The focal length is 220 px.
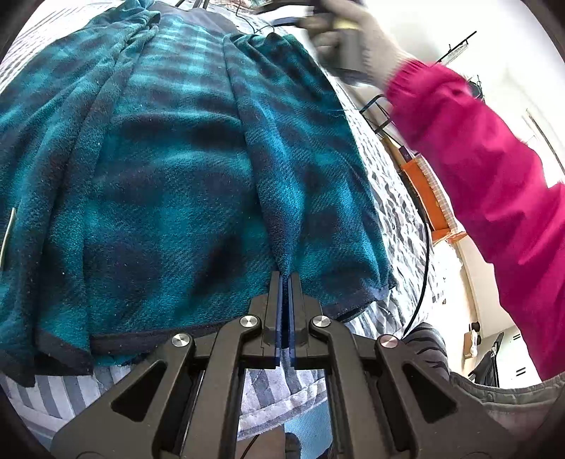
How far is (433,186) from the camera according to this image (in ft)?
4.559

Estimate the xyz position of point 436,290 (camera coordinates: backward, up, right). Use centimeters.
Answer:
(-29.7, -11.6, 26.7)

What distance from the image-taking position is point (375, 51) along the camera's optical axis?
0.146 m

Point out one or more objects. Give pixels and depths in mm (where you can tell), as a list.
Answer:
- orange shelf (427, 190): 1434 mm
- pink sleeve (494, 183)
- black cable (425, 268)
- bed (399, 211): 321 mm

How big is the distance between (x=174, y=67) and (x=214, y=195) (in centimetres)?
16.7

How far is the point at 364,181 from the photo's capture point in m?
0.222

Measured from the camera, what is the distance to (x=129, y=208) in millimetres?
96

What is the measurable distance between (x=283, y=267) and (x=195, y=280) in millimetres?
52

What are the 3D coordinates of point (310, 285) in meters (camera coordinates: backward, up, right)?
(-0.142, -0.041, 0.019)

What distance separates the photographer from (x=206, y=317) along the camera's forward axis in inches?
3.87

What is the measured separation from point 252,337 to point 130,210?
0.089m

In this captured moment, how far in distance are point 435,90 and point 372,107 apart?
7.124 feet

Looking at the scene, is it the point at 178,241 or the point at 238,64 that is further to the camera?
the point at 238,64

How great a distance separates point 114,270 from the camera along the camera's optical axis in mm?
80

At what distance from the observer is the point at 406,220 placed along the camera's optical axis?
33.2 centimetres

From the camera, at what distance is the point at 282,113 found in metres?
0.205

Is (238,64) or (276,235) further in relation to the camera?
(238,64)

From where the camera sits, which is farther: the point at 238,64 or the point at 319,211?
the point at 238,64
